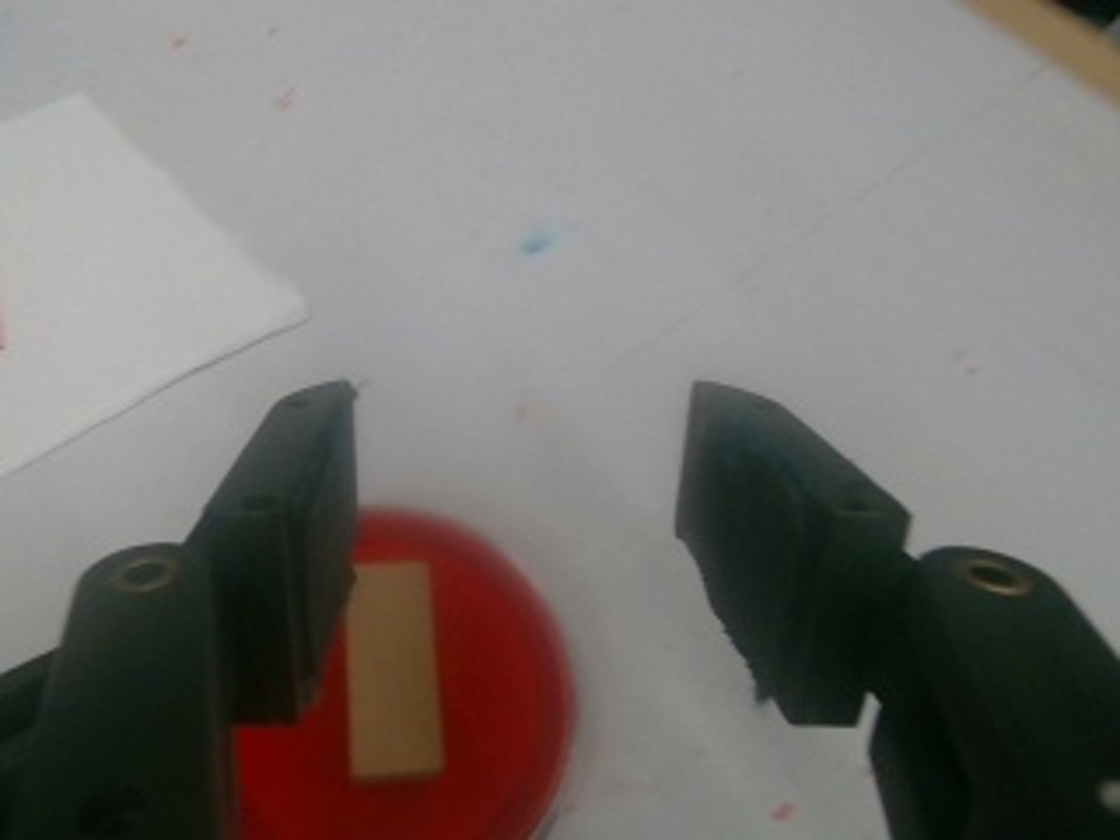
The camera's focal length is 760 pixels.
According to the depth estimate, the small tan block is thirteen centimetres from the camera.
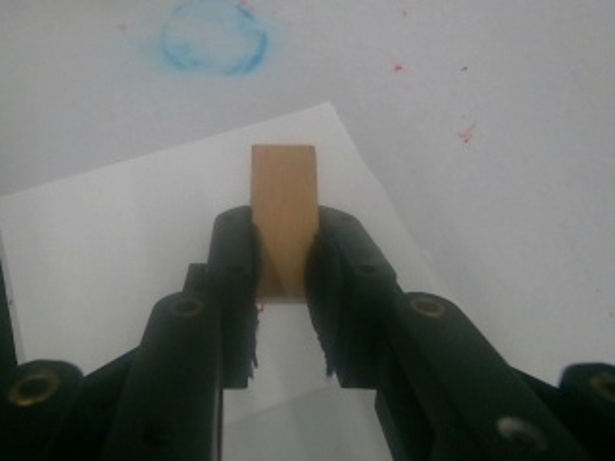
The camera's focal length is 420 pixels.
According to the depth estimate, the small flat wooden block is ten centimetres from the camera.
